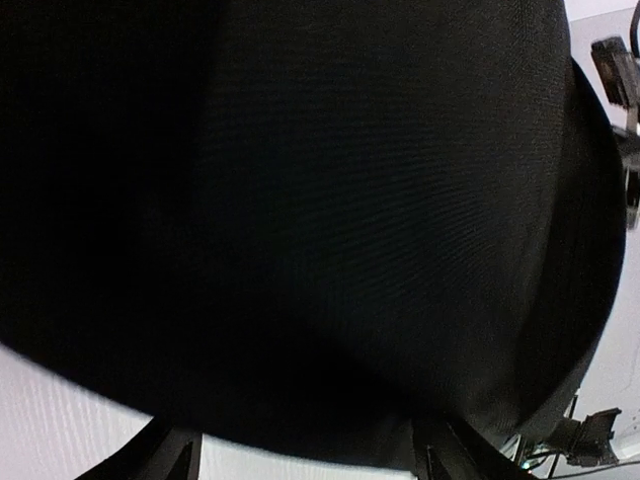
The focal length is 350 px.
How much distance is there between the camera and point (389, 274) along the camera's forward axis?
0.110 m

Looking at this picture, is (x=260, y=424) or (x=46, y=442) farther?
(x=46, y=442)

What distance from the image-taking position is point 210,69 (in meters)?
0.087

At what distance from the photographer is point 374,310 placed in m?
0.106

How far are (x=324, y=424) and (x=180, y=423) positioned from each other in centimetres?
4.0

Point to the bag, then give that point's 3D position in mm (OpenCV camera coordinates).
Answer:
(331, 200), at (3, -12, 99)

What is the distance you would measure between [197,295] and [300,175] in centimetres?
4.3

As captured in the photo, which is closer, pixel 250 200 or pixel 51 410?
pixel 250 200

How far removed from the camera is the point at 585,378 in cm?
53.6

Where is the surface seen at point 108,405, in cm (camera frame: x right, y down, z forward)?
(-10.2, 8.1, 13.2)

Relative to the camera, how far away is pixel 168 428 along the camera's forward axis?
0.070 meters

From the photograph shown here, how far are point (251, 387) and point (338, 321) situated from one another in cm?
3.2

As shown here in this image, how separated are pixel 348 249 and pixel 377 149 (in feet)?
0.108

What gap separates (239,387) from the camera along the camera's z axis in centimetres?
8.3

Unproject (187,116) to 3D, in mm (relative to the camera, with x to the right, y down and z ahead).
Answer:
(-37, -34, 87)

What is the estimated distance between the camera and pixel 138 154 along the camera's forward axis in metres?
0.086

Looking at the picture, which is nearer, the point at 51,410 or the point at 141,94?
the point at 141,94

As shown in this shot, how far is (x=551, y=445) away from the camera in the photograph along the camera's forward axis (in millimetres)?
398
